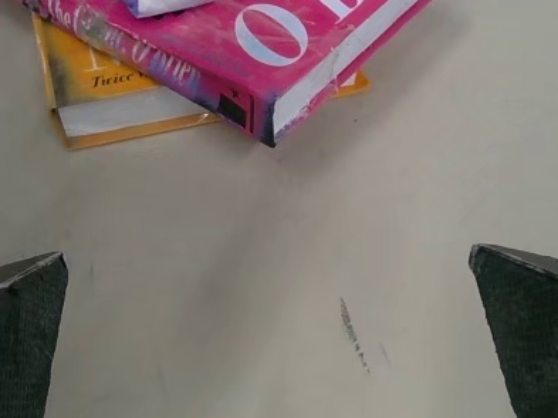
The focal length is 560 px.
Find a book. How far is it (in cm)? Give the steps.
Position in the image: (104, 101)
Endpoints: (81, 147), (126, 66)
Apparent size = √((126 - 81)² + (147 - 66)²) = 93 px
True size ≈ 4.1 cm
Distance = focal length · true size / apparent size = 560 · 4.1 / 93 = 24.7 cm
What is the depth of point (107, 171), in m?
0.244
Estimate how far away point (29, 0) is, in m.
0.261
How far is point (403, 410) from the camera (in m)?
0.180
